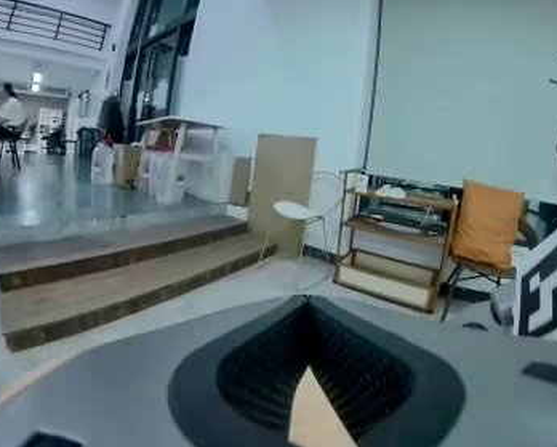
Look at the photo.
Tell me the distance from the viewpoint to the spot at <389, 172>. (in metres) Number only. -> 1.759
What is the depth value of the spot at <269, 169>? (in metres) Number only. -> 2.138
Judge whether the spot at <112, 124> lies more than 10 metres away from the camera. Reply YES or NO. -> NO.
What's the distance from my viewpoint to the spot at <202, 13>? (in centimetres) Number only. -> 246.7
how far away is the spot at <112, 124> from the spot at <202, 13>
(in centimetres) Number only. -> 315.6
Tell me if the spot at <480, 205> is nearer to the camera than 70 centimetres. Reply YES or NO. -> NO.
